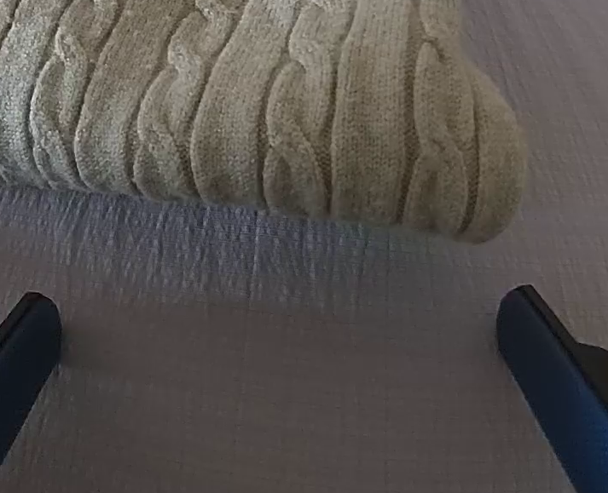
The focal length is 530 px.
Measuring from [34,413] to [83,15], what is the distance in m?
0.092

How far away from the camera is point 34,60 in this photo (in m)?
0.098

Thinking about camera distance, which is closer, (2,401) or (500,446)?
(2,401)

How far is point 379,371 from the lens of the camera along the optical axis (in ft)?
0.372

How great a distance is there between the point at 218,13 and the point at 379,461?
0.334 ft

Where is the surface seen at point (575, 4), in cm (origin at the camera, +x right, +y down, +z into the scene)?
(11.4, -9.4, 17.8)

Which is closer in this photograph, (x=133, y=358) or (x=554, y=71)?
(x=133, y=358)

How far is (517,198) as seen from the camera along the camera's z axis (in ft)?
0.309

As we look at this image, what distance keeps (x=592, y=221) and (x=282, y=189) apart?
0.095 m

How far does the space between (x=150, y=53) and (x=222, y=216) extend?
47 millimetres

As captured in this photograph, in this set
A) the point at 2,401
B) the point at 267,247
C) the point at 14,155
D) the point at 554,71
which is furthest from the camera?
the point at 554,71

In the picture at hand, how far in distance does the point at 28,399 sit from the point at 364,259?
3.24 inches

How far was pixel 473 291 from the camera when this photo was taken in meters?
0.123

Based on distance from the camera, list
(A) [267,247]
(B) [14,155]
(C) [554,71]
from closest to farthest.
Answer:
(B) [14,155]
(A) [267,247]
(C) [554,71]

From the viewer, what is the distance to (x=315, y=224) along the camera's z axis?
0.129 meters

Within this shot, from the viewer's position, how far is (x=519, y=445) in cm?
10.7

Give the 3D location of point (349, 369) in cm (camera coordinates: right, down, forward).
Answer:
(1.0, 2.7, 11.3)

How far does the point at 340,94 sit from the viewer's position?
0.090 metres

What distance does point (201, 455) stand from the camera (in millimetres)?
103

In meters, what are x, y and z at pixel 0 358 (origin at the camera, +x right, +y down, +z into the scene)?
(-0.055, 0.023, 0.084)

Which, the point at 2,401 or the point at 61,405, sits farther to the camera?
the point at 61,405

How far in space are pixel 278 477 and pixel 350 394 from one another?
0.024 metres

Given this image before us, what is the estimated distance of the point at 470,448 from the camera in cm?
10.6
